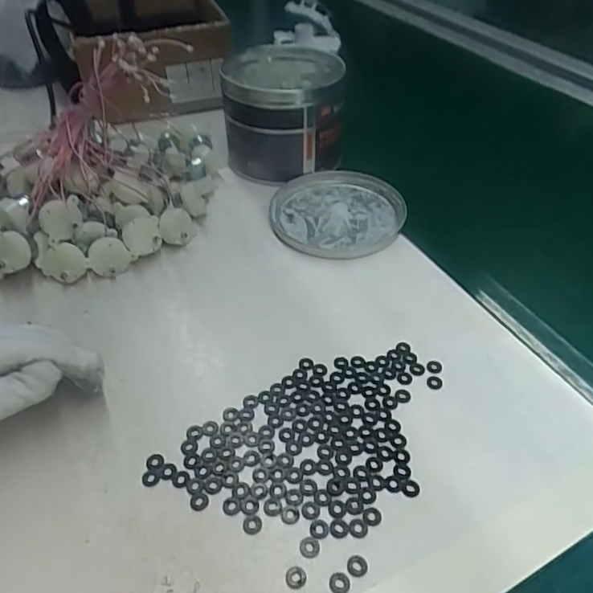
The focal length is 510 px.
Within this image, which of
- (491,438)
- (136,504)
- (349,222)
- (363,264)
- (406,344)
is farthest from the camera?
(349,222)

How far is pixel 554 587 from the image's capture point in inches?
10.48

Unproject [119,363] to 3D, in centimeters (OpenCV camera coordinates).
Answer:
(-13.0, 4.9, 37.3)

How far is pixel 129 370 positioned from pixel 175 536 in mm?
129

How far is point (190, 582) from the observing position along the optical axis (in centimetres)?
26.9

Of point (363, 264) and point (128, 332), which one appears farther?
point (363, 264)

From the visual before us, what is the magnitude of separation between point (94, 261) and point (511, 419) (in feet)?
1.13

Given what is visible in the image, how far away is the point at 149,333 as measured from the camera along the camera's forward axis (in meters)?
0.40

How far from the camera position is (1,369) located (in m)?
0.30

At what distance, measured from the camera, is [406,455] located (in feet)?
1.05

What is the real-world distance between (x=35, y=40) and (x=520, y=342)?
67.0cm

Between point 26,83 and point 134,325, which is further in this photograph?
point 26,83

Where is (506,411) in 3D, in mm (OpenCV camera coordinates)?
(142, 78, 343)

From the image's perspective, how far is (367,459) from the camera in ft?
1.04

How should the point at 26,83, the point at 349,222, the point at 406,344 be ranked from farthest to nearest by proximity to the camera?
the point at 26,83, the point at 349,222, the point at 406,344

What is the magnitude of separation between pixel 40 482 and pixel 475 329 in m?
0.32

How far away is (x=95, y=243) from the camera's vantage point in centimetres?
42.8

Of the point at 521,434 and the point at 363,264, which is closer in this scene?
the point at 521,434

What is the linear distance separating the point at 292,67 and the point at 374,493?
0.48 metres

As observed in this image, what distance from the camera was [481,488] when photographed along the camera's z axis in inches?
11.97

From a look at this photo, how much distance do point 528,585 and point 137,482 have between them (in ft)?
0.74

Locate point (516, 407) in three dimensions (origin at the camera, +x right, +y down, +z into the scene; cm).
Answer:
(14.9, 7.6, 34.6)

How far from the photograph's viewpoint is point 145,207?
463 millimetres
